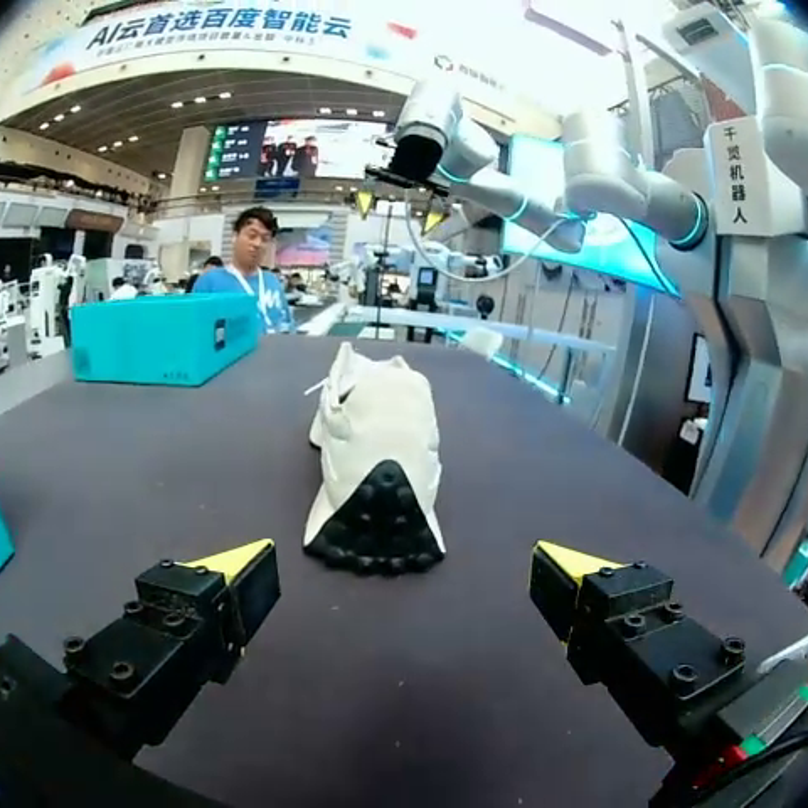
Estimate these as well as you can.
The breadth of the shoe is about 0.071 m.
